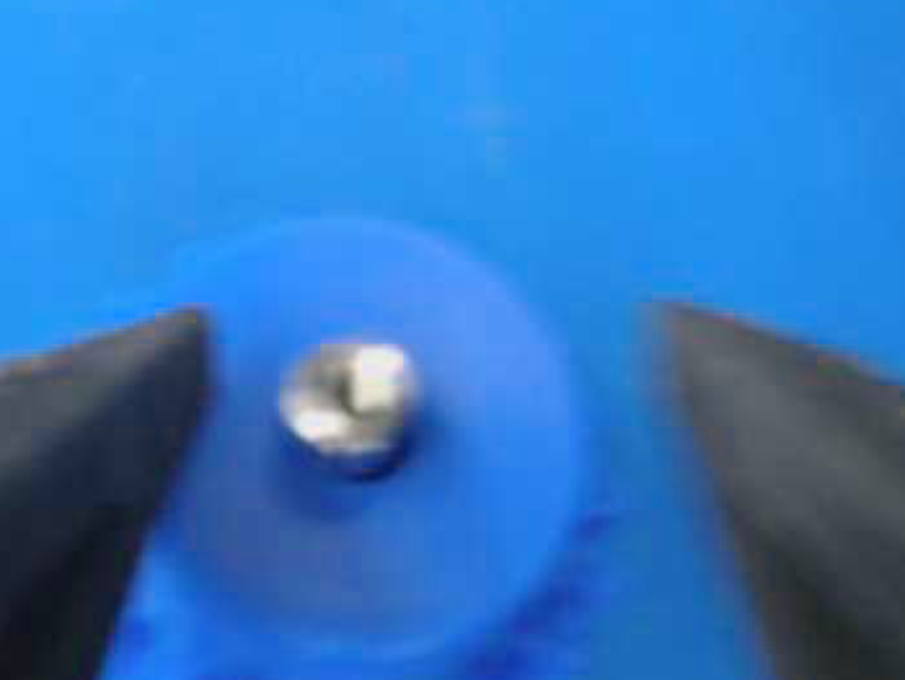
Input: How wide do my fingers need to spread to hold the shaft? I need it in meters. Answer in JSON.
Output: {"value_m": 0.013}
Input: Estimate the true distance between the shaft near (350, 396) and the gear near (368, 497). I need it in meters. Answer in JSON.
Output: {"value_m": 0.011}
Input: Say the depth of the shaft. I need it in meters. Answer in JSON.
Output: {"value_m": 0.162}
